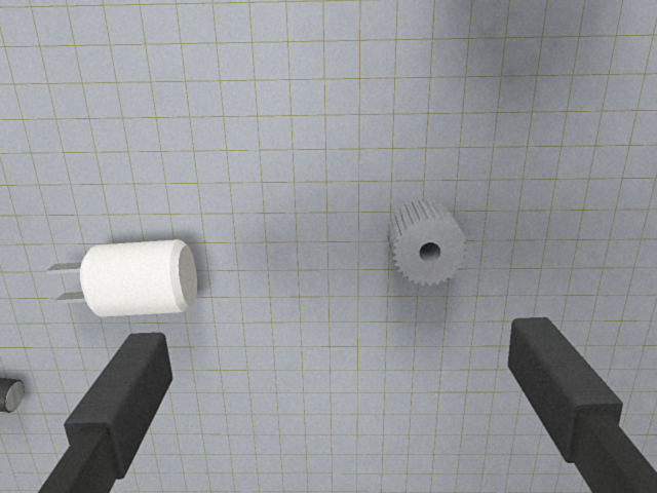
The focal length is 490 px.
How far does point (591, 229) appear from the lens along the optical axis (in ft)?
0.630

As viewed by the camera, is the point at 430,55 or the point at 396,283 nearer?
the point at 430,55

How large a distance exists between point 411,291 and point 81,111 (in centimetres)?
14.4

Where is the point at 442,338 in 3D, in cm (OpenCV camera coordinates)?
(4.9, 4.0, 21.2)

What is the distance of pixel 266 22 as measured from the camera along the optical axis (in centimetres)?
16.6

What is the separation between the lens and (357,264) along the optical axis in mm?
200

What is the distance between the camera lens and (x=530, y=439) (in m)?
0.232

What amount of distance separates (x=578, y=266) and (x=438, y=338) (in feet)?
0.208

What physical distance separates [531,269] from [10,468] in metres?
0.266

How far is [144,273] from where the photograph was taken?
177 mm

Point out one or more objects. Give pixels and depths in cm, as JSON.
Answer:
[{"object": "gear", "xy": [421, 230], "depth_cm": 17.0}, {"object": "charger", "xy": [133, 278], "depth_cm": 17.8}]

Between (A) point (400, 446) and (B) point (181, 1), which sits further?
(A) point (400, 446)

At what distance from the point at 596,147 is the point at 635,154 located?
0.015m

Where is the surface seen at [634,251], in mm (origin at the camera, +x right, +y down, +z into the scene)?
(122, 2, 195)

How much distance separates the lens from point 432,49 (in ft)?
0.552

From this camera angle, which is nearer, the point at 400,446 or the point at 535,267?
the point at 535,267

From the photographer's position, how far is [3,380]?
218 millimetres

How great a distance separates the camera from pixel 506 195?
0.187 meters
